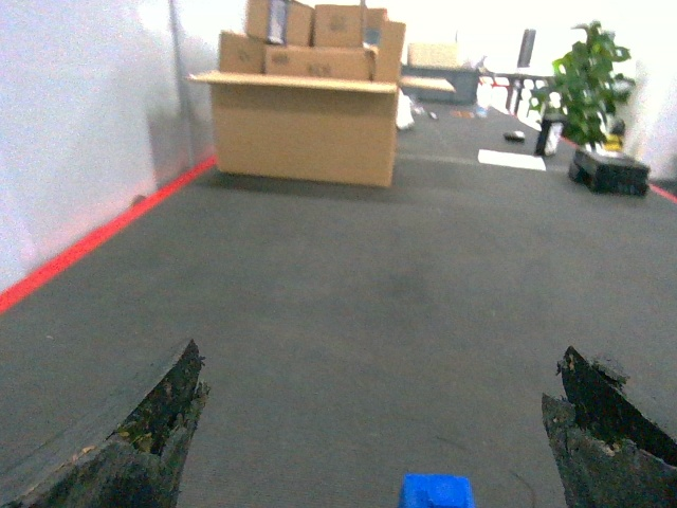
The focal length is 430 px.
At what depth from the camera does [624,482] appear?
0.248 feet

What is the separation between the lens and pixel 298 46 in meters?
1.056

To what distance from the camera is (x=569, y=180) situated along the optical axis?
1.261m

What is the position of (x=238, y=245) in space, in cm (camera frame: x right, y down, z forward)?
(-19.7, -3.3, 76.9)

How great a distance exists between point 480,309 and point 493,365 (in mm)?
123

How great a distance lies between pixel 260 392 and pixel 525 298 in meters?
0.422

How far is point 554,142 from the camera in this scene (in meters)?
1.522

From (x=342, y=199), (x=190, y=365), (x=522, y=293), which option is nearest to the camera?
(x=190, y=365)

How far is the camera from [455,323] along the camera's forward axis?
584 mm

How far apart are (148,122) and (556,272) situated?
35.40 inches

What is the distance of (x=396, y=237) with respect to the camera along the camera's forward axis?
32.63 inches

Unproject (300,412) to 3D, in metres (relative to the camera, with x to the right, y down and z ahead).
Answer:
(-0.048, 0.151, 0.433)

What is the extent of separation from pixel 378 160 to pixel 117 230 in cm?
60.3

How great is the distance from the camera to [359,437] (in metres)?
0.408

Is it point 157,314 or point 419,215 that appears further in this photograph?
point 419,215

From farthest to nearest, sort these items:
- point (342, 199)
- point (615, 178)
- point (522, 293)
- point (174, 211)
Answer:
point (615, 178)
point (342, 199)
point (174, 211)
point (522, 293)

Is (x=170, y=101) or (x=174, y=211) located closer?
(x=174, y=211)

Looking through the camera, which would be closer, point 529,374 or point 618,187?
point 529,374

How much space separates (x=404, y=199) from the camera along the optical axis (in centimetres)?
103.3

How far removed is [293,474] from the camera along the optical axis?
37.1 cm

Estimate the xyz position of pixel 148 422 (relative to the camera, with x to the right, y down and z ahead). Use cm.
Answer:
(-3.6, 2.9, 7.6)

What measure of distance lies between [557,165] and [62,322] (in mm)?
1430

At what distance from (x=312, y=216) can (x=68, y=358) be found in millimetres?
526
